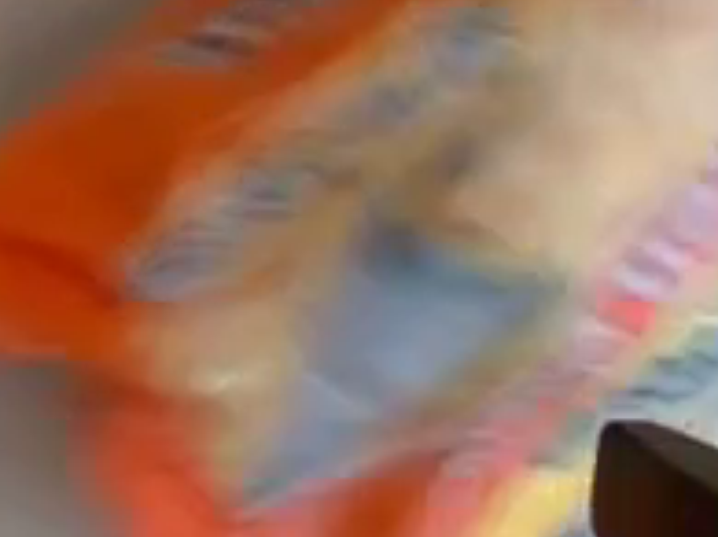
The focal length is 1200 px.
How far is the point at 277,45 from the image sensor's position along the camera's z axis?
0.351ft

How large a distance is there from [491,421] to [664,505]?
34 millimetres

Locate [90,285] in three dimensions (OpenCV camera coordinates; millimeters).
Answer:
(-23, 1, 98)

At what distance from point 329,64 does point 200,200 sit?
17 mm

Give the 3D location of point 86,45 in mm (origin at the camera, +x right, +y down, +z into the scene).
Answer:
(-27, -22, 116)

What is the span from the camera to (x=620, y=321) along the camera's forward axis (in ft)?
0.461

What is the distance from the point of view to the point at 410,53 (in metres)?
0.109

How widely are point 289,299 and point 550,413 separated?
0.044 meters

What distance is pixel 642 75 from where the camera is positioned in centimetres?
12.9

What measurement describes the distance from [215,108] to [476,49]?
0.026m

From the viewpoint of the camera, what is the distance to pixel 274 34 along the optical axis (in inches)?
4.27

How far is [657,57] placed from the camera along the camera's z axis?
0.425 feet

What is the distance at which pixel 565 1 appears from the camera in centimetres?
11.8

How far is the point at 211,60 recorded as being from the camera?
0.107m

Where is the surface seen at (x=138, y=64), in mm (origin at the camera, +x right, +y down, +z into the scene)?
(-21, -19, 110)

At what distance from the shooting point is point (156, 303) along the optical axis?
9.9cm

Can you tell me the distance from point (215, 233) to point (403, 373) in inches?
1.15

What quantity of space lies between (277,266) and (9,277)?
0.078 feet
